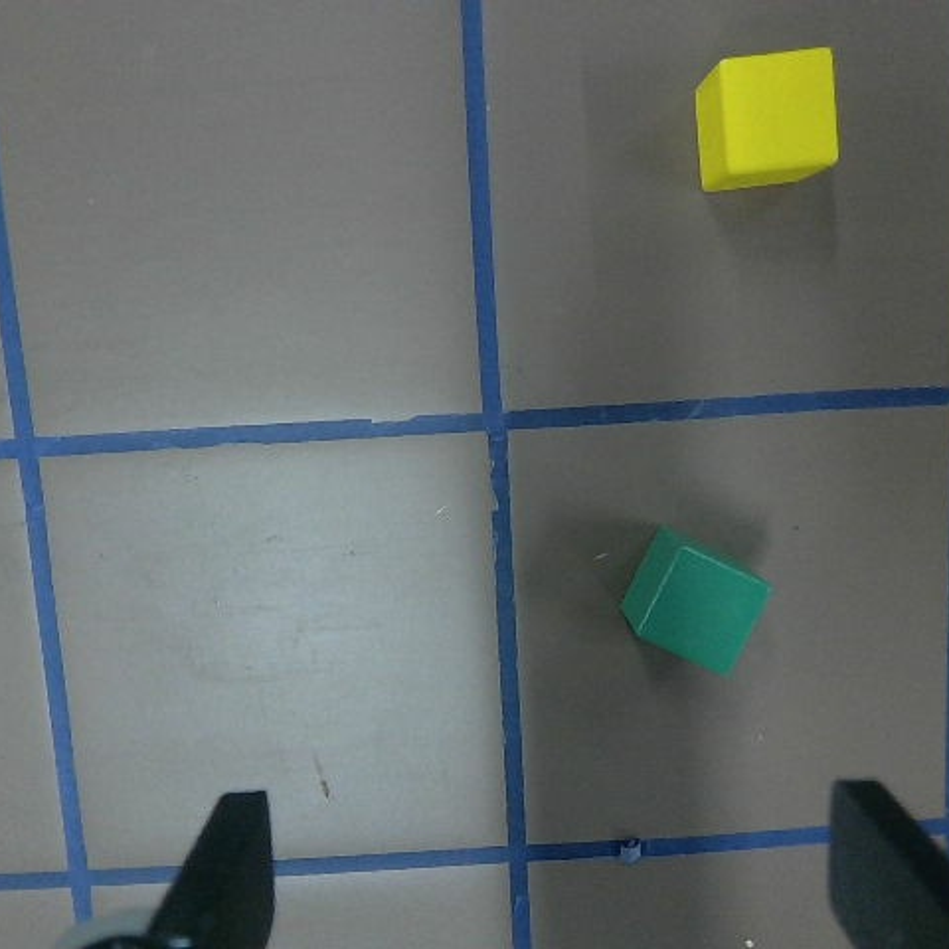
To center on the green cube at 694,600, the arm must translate right.
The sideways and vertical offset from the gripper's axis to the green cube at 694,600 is 9.3 cm right and 2.9 cm down.
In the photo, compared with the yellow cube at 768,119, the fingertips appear lower.
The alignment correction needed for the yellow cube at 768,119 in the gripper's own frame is 11.9 cm right and 18.9 cm up.
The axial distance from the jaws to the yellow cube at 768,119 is 26.4 cm.
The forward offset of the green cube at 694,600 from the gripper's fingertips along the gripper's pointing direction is 27.1 cm.
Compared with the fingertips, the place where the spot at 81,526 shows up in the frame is higher.
